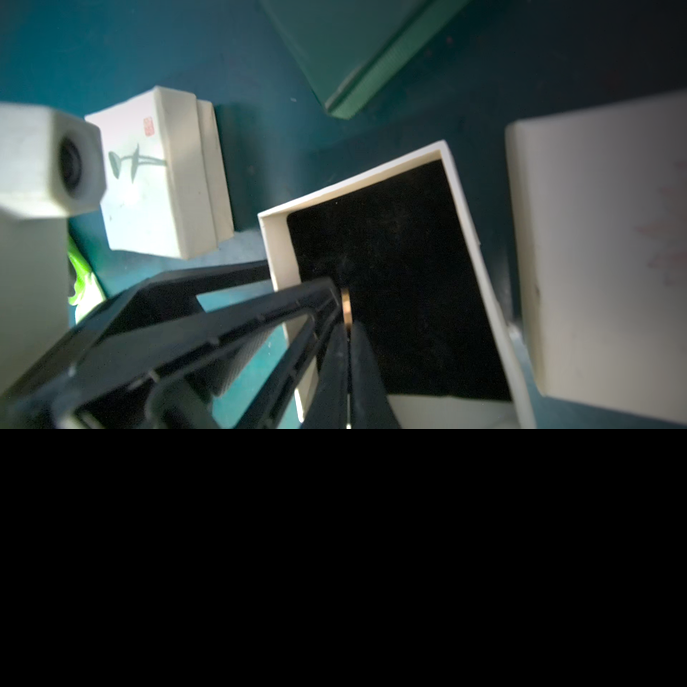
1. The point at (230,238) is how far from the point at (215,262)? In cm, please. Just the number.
2.7
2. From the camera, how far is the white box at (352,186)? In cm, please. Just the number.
10.7
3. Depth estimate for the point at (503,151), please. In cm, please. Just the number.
9.5
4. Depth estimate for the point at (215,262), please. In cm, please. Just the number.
18.1
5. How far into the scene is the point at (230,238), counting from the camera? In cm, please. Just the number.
17.0
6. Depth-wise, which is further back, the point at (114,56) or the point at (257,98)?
point at (114,56)
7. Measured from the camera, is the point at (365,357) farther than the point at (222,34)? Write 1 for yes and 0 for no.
0
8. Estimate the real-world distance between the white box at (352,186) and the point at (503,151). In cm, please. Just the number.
6.1
